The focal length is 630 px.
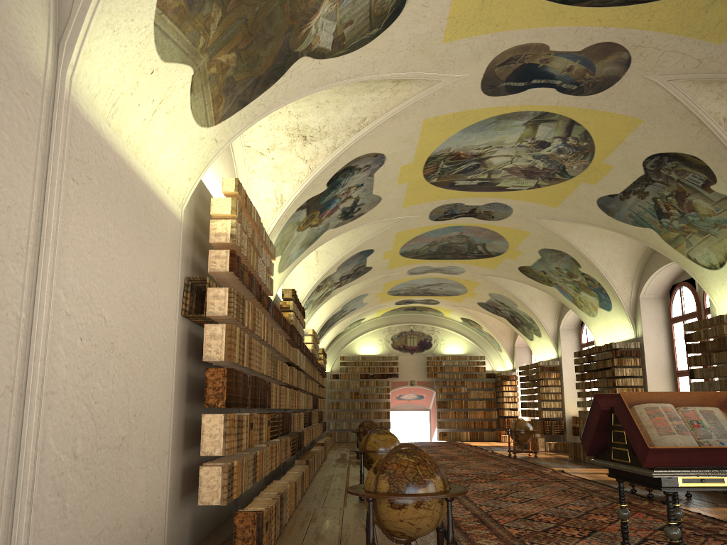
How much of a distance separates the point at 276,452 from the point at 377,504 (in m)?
6.20

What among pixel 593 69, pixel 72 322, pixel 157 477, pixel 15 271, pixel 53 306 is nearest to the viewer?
pixel 15 271

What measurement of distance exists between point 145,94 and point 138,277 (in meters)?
1.71

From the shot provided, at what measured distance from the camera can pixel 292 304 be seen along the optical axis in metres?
15.9

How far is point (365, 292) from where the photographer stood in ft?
91.1

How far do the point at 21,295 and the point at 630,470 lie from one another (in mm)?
5907

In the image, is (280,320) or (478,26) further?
(280,320)

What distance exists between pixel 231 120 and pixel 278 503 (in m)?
5.32

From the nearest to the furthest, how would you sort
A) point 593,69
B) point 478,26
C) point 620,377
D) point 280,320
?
point 478,26 → point 593,69 → point 280,320 → point 620,377

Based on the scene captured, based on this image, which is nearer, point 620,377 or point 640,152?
point 640,152

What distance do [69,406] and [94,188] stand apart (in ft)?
5.62

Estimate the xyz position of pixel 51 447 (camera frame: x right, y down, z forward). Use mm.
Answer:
(-2135, 1111, 4307)

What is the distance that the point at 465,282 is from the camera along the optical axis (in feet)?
91.8

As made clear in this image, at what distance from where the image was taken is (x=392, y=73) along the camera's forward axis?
979 centimetres

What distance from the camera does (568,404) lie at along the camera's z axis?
27053 millimetres

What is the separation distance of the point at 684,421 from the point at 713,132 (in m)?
7.41

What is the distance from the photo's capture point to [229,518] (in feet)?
35.0

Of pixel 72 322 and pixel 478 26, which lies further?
pixel 478 26

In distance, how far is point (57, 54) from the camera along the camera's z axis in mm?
4568

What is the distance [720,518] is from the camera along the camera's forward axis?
10421 mm

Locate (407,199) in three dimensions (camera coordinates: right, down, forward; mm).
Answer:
(1169, -2249, 16588)

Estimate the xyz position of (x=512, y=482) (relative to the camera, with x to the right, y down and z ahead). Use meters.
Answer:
(3.66, 4.86, 15.51)

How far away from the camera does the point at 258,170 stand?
1171cm
